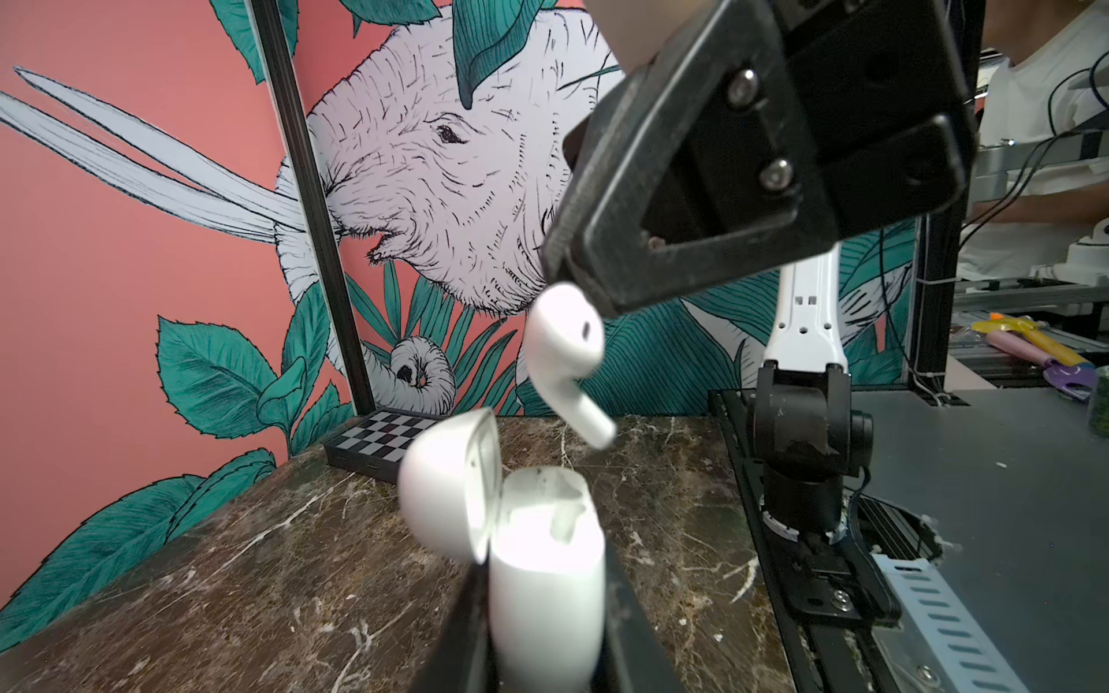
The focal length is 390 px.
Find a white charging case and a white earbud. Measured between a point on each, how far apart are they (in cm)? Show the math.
White charging case: at (546, 588), depth ≈ 6.3 cm
White earbud: at (564, 354), depth ≈ 7.3 cm
Difference across the image ≈ 3.5 cm
Depth difference = 7.3 − 6.3 = 1.0 cm
Distance = √(difference across the image² + depth difference²) = √(3.5² + 1.0²) = 3.6 cm
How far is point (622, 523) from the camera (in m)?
0.423
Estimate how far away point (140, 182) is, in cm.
54.4
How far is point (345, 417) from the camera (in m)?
0.852
